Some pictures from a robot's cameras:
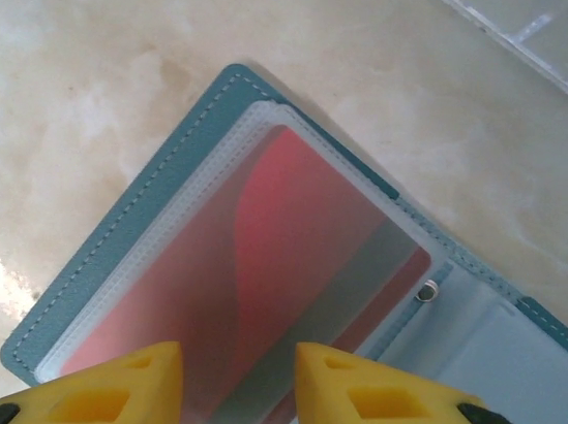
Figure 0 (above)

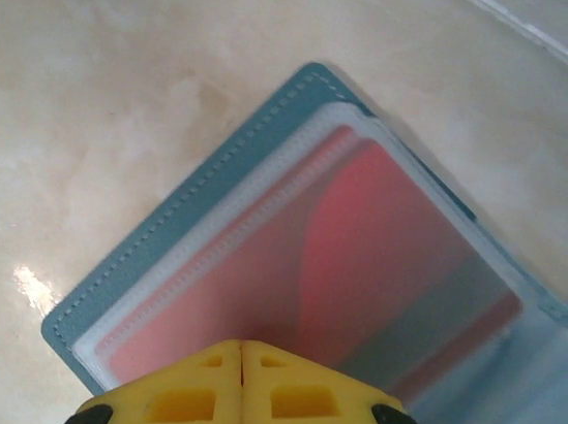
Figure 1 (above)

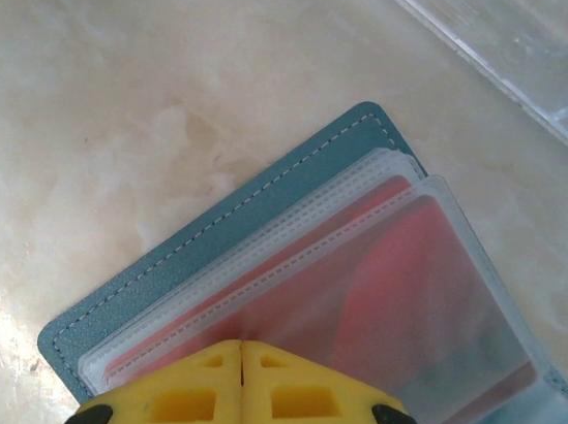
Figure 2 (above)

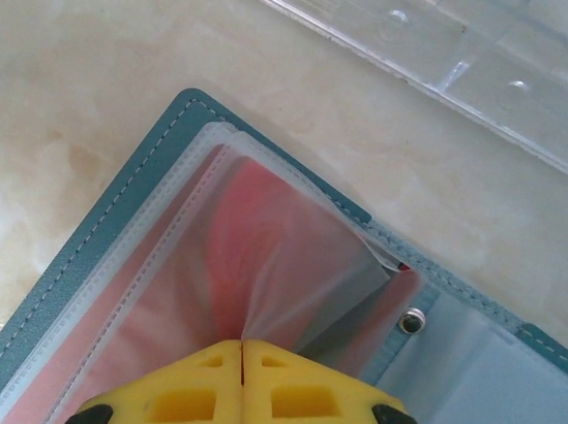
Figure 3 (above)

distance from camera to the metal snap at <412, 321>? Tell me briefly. Depth: 10.2 cm.
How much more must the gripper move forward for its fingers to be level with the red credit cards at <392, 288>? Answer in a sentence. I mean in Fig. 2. That'd be 1.8 cm.
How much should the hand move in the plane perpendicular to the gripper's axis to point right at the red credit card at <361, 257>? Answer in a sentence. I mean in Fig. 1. Jog 3.1 cm to the right and 1.6 cm up.
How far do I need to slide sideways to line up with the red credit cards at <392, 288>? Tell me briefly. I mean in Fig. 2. Close to 4.0 cm to the right.
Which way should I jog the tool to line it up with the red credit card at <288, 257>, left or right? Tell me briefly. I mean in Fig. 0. Right, I think.
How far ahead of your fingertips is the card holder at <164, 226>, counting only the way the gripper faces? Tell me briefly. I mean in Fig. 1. Close to 3.0 cm.
